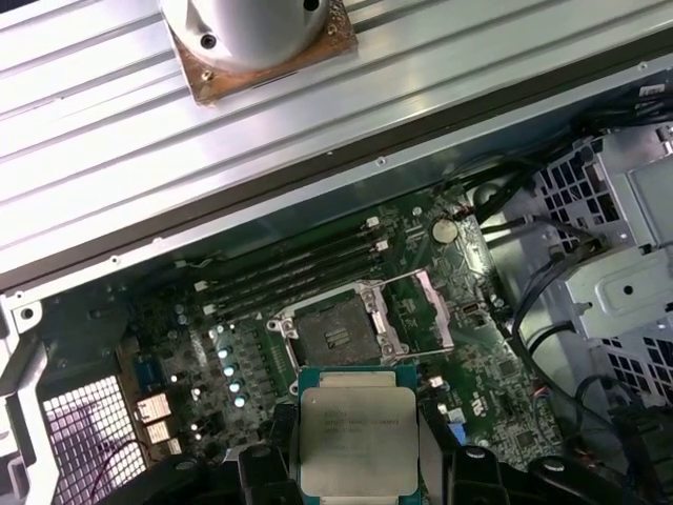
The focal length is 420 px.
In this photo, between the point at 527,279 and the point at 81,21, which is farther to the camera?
the point at 81,21

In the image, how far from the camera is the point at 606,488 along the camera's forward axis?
9.6 centimetres

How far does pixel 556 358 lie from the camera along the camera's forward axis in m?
0.35

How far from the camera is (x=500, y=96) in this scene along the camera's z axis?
7.94 inches

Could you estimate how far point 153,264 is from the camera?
0.28 m

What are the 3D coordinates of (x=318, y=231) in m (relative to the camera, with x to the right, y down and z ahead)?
(-0.013, -0.021, 0.349)

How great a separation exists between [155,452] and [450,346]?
0.803ft

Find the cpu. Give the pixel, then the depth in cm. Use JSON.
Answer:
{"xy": [358, 443], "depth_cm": 14.9}

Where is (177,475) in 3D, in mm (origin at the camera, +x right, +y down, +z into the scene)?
(-38, 53, 101)

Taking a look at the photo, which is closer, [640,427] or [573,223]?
[640,427]

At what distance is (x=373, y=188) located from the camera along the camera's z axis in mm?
291

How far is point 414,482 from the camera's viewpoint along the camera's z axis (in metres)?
0.15

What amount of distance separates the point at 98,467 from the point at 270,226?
18.7 centimetres

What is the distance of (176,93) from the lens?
384 mm

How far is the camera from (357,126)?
14.92 inches

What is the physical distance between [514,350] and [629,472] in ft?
0.35

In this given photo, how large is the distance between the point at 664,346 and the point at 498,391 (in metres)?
0.12

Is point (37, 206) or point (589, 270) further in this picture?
point (37, 206)
